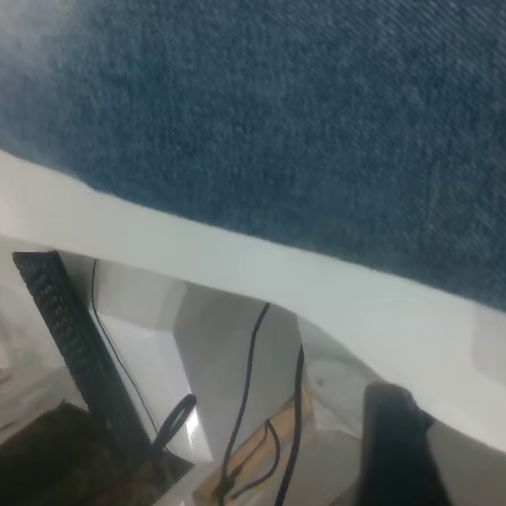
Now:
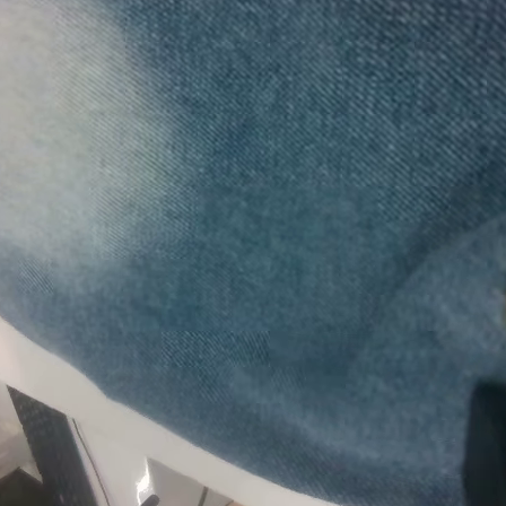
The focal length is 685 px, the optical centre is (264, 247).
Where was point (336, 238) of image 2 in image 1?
out of view
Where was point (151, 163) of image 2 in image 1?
out of view
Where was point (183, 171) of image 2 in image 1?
out of view
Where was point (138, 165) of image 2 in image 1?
out of view
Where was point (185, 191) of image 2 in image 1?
out of view
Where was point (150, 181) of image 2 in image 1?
out of view
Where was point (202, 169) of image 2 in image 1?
out of view
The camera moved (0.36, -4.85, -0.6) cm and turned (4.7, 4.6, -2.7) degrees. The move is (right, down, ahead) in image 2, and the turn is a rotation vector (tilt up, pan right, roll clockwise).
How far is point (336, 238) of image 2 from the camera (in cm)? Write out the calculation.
Match in image 1: out of view, so can't triangulate
Depth: about 11.1 cm
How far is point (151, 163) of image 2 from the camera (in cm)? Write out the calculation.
Match in image 1: out of view, so can't triangulate
Depth: about 12.7 cm
